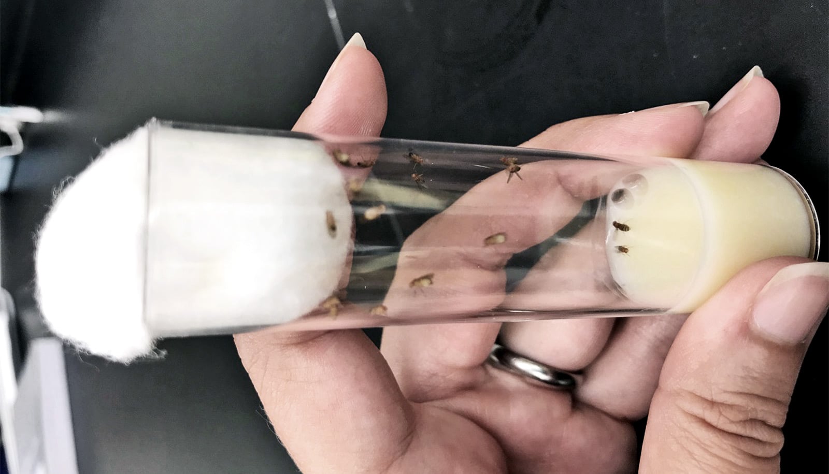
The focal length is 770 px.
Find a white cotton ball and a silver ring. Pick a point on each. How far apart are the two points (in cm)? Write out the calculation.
White cotton ball: at (190, 239), depth ≈ 8.5 cm
Silver ring: at (532, 370), depth ≈ 15.5 cm
Offset across the image ≈ 5.5 cm
Depth offset = 15.5 - 8.5 = 7.0 cm
Distance = √(offset across the image² + depth offset²) = √(5.5² + 7.0²) = 8.9 cm
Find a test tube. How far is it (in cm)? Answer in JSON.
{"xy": [442, 230], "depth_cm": 10.8}
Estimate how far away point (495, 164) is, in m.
0.116
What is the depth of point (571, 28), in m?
0.153
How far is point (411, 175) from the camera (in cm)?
11.0
